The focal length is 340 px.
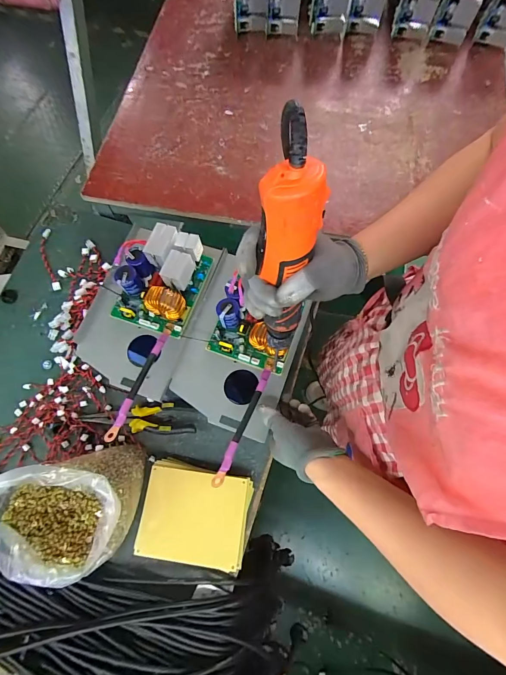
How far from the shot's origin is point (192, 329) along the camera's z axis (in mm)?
546

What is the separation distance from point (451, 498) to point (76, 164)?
1.989 metres

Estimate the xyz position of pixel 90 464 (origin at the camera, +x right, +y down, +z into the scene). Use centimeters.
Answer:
(-23.4, 18.2, 49.2)

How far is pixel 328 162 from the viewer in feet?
2.207

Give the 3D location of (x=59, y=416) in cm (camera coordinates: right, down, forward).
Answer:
(-33.2, 13.5, 58.7)

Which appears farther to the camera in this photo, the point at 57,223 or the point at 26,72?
the point at 26,72

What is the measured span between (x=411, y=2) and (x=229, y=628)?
1.193m

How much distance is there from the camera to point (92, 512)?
465mm

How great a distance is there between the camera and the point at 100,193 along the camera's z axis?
65.5 cm

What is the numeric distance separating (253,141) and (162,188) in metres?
0.209

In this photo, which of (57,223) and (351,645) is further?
(351,645)

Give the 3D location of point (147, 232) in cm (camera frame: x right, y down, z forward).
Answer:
(-19.1, -19.1, 62.1)

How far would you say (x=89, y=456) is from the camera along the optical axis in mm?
512

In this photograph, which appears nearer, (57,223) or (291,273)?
(291,273)

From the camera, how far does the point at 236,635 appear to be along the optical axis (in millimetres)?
496

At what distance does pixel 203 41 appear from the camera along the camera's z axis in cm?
79.1

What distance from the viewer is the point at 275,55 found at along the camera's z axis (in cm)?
77.7

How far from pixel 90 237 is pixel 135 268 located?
248mm

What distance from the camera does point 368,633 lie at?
3.561 feet

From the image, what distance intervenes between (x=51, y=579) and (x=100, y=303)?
1.227ft

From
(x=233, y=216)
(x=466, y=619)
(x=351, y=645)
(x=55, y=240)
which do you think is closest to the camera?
(x=466, y=619)

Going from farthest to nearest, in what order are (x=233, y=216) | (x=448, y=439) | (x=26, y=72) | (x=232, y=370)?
(x=26, y=72) → (x=233, y=216) → (x=232, y=370) → (x=448, y=439)

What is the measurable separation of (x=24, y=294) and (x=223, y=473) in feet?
1.825
